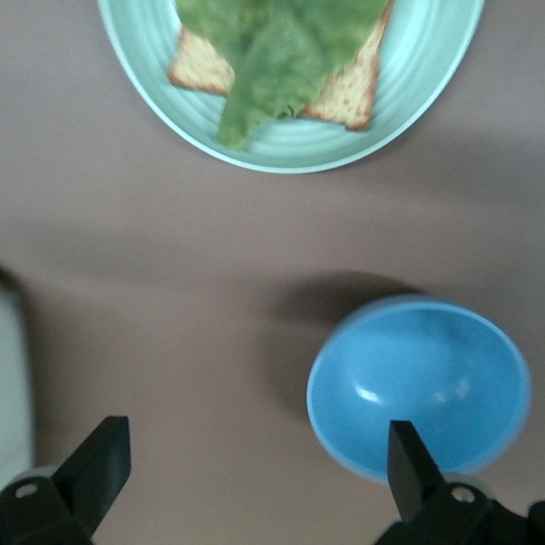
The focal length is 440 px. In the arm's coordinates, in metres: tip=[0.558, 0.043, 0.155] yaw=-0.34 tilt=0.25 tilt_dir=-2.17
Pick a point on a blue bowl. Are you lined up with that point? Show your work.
Blue bowl: pixel (416, 358)
Spot straight below the gripper: (286, 292)
Offset right in the picture ≈ 0.094 m
Offset up in the picture ≈ -0.052 m
Picture right, in the arm's axes = (cos(yaw), sin(yaw)) = (cos(-0.34), sin(-0.34)) = (0.943, -0.333)
Picture up, in the arm's axes = (-sin(yaw), cos(yaw)) = (0.333, 0.943)
Move = offset right × picture right + offset up × picture up = 0.094 × (0.943, -0.333) + (-0.052) × (0.333, 0.943) = (0.071, -0.080) m
Target = tip + move = (0.558, 0.043) + (0.071, -0.080) = (0.629, -0.037) m
Distance to move = √(0.071² + (-0.080)²) = 0.107 m
Lined up (within 0.02 m)? 0.107 ≥ 0.02, so no
